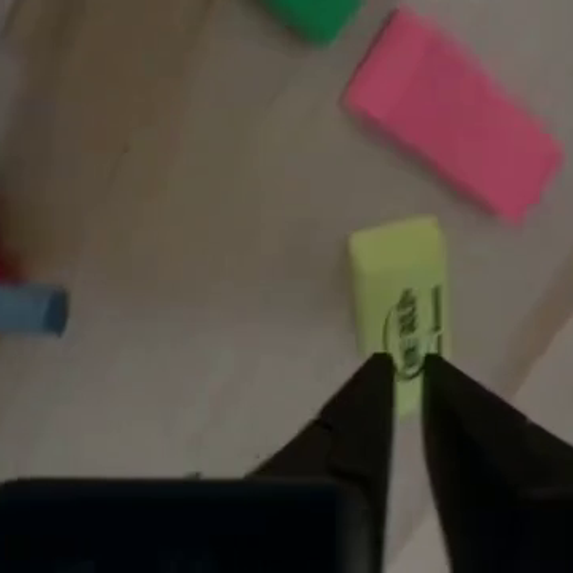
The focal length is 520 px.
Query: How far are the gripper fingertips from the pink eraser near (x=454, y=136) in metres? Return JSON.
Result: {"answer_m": 0.052}
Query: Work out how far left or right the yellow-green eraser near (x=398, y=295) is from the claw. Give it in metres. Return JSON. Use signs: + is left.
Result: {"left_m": 0.002}
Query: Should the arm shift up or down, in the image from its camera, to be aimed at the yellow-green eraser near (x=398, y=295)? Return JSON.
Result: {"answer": "up"}
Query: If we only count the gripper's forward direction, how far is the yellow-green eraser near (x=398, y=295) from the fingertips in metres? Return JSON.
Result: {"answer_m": 0.017}
